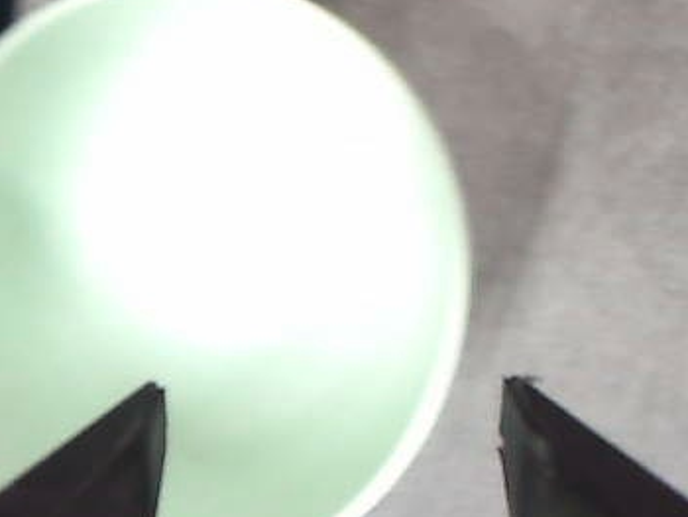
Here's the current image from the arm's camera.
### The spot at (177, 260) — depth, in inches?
10.1 inches

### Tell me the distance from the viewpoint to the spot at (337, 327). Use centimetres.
24.8 centimetres

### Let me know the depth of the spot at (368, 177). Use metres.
0.245 metres

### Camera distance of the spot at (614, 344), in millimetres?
233 millimetres

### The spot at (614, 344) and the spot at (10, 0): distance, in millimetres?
201 millimetres

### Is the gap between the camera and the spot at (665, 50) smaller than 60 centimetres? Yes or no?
yes

